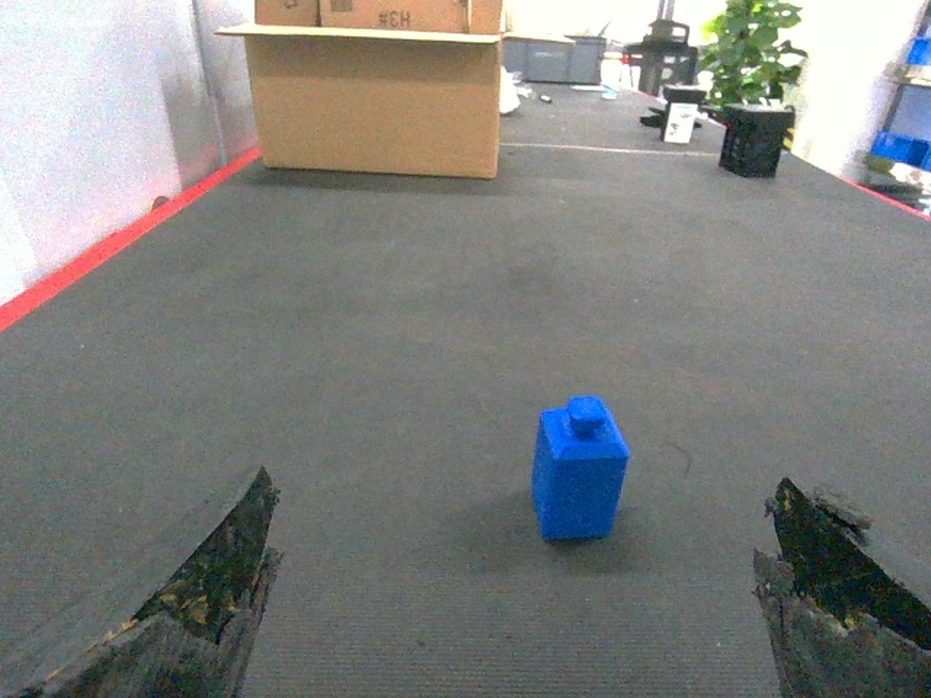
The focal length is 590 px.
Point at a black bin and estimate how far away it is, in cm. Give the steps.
Pixel: (758, 127)
Endpoints: (725, 138), (782, 143)
Apparent span = √((782 - 725)² + (143 - 138)²) = 57 px
Actual span ≈ 12.0 cm
Distance from the camera = focal length · actual span / apparent span = 590 · 12.0 / 57 = 124.2 cm
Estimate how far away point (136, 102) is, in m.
0.868
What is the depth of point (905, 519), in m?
0.394
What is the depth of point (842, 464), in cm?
44.1
